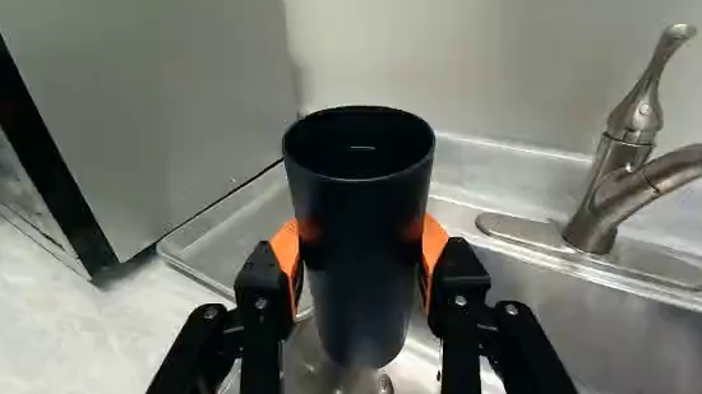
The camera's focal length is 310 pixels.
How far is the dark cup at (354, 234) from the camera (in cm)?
16.2
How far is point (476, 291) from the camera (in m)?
0.125
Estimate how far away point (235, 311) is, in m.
0.127
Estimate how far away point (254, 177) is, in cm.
51.3
